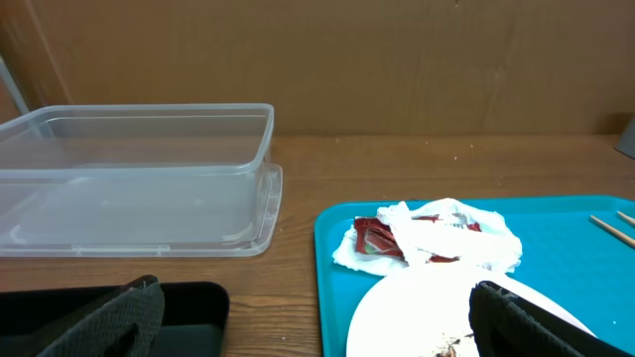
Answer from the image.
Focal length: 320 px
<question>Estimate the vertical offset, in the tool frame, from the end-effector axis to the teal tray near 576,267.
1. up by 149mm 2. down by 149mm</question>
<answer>2. down by 149mm</answer>
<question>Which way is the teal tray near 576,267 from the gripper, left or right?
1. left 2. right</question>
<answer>2. right</answer>
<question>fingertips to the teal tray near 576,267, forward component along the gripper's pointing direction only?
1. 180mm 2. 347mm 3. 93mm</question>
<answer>1. 180mm</answer>
